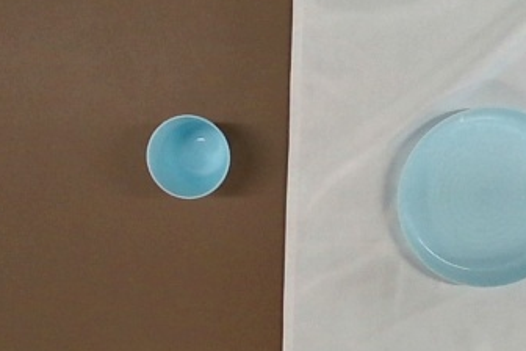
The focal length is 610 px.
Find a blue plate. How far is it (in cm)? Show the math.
Position in the image: (487, 193)
Edges: (487, 108), (487, 285)
Size in the image = 285 - 108 = 177 px
Physical size ≈ 18.3 cm
Distance from the camera = focal length × physical size / size in the image = 610 × 18.3 / 177 = 63.1 cm
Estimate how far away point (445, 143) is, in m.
0.619
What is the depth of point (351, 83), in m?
0.619
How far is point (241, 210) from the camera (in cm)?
64.3
